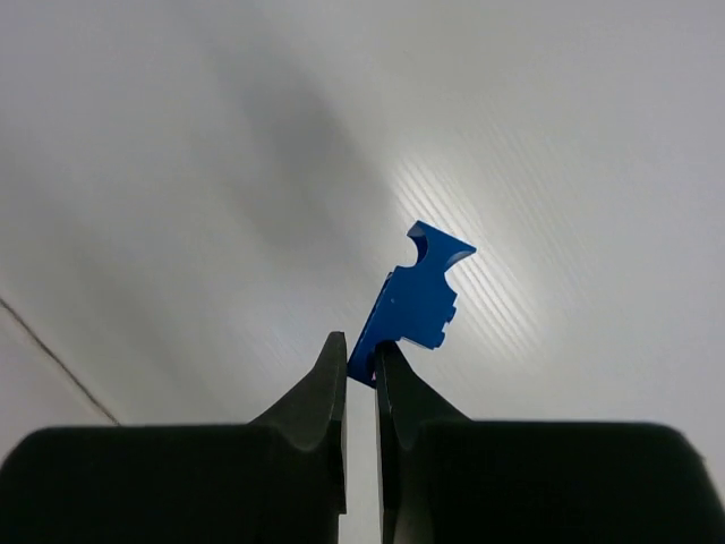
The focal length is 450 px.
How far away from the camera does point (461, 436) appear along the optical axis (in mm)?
39

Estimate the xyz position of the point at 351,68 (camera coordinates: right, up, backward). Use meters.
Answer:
(-0.012, 0.127, -0.270)

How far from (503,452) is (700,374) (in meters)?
0.372

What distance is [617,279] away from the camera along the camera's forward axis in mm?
303

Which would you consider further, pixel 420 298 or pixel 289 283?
pixel 289 283

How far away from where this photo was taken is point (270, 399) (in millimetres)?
321

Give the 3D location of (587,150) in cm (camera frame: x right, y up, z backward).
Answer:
(13.8, 8.1, -28.2)

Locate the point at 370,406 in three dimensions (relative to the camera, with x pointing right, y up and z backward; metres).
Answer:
(0.000, -0.093, -0.323)

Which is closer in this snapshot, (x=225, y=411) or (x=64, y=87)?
(x=64, y=87)

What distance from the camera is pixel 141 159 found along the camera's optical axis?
28.1 cm

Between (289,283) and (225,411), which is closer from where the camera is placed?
(289,283)

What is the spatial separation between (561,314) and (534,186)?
0.299 feet

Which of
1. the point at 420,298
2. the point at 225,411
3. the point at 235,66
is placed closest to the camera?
the point at 420,298

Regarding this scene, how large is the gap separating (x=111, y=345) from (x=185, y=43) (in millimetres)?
206

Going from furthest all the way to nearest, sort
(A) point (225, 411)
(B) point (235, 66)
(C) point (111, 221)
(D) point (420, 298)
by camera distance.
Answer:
(A) point (225, 411) → (C) point (111, 221) → (B) point (235, 66) → (D) point (420, 298)

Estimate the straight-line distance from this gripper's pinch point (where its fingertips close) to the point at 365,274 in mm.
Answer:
153

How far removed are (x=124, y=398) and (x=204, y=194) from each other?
162mm

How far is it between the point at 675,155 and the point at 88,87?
1.219 ft

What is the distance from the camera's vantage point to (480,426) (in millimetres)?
35

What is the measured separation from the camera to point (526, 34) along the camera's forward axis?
0.872 feet

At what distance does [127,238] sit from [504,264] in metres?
0.252

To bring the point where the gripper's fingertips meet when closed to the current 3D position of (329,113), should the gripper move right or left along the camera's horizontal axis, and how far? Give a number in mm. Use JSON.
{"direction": "left", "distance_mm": 23}

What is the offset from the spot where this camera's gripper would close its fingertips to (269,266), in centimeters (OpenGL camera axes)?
(-6.5, 2.9, -14.9)

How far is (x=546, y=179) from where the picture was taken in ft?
0.940

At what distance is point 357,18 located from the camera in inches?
10.36

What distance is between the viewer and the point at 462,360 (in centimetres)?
31.6

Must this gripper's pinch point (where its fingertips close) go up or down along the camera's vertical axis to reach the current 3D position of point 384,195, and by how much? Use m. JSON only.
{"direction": "up", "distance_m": 0.074}
